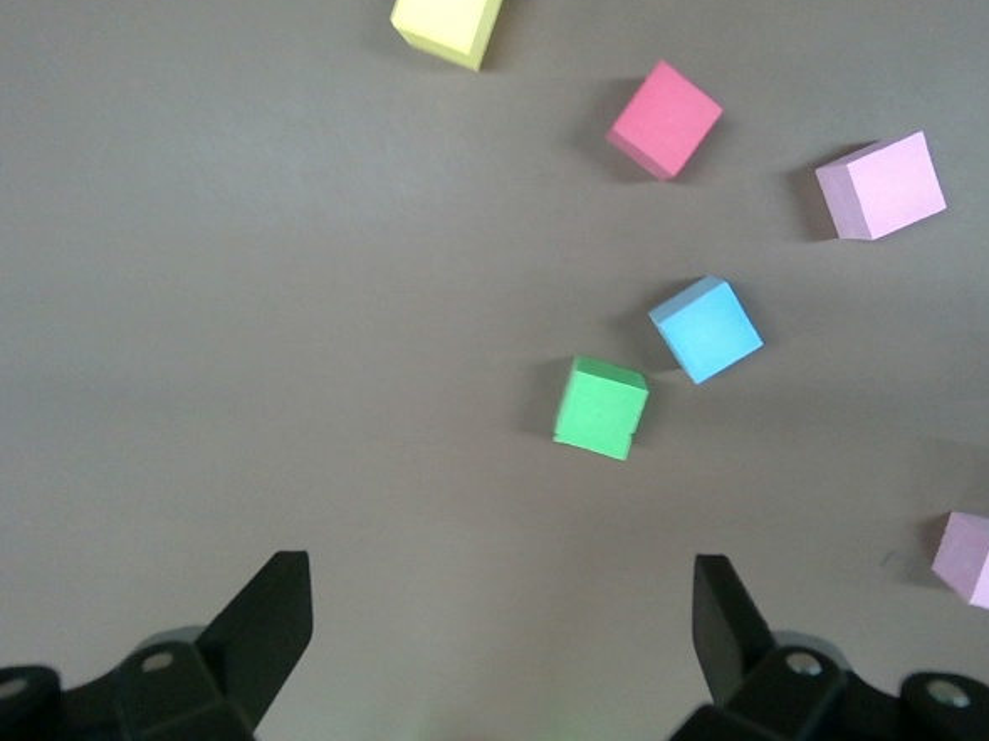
Toward the light blue cube at (707, 330), how far does the pink foam cube at (669, 115) need to go in each camera direction: left/right, up/down, forward/back? A rough figure will do.
Right by 36 mm, down by 158 mm, forward by 30 mm.
Should the gripper move right or left so that it ends up closer to the green cube at (607, 395)?
Right.
To get to the pink foam cube at (669, 115), what vertical direction in the photo does the green cube at (607, 395) need to move in?
Up.
